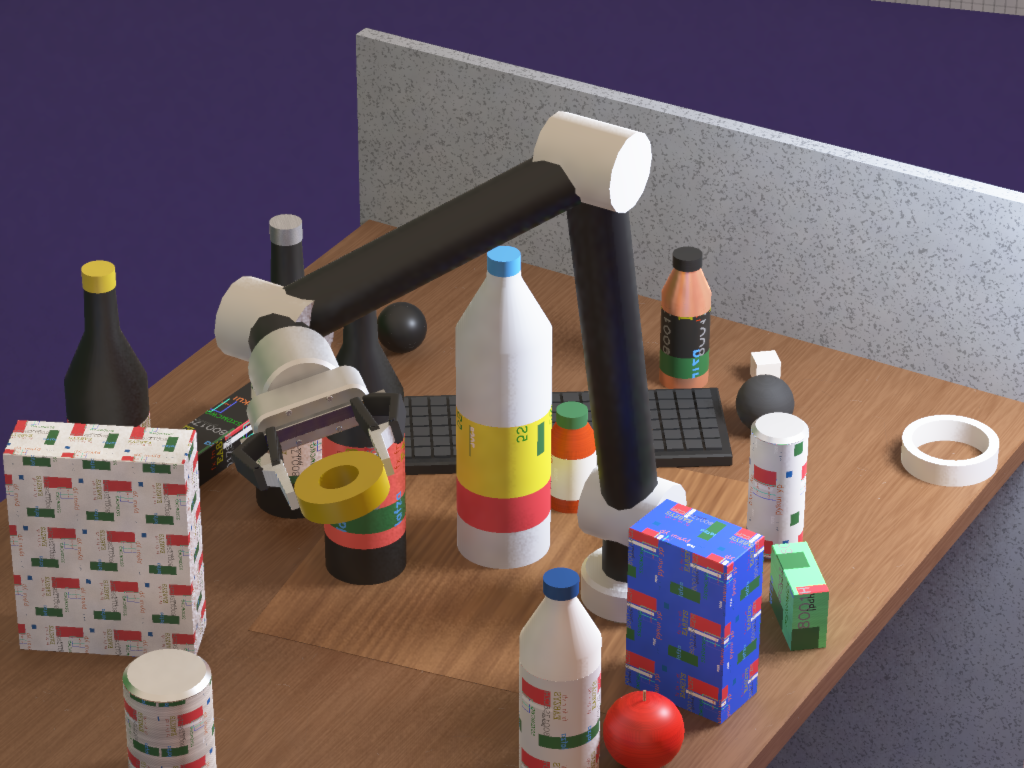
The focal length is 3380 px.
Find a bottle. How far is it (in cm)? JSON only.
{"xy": [685, 323], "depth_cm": 338.8}
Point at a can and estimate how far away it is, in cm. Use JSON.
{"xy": [777, 479], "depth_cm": 311.5}
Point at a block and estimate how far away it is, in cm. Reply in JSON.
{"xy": [765, 363], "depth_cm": 342.8}
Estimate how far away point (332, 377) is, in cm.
268.9
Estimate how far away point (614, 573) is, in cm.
307.0
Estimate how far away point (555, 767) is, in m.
2.843
